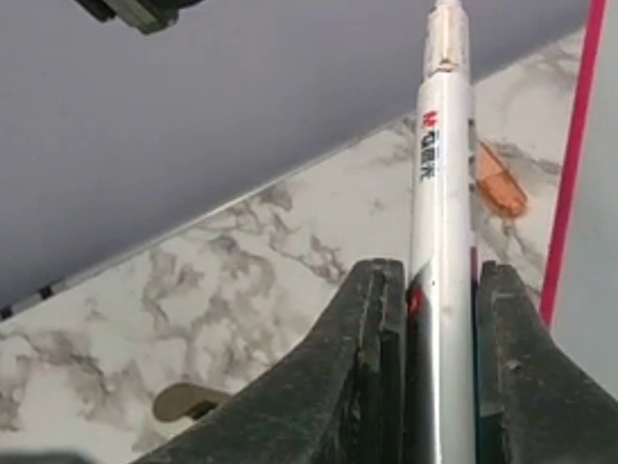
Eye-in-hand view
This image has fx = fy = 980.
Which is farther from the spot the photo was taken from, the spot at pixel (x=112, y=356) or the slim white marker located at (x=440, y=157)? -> the spot at pixel (x=112, y=356)
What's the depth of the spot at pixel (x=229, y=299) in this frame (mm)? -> 650 millimeters
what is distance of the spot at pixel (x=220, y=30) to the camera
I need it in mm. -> 734 millimeters
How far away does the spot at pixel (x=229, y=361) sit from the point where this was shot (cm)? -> 60.5 centimeters
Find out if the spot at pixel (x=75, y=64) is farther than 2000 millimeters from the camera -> nope
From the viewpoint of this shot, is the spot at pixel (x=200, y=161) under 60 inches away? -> yep
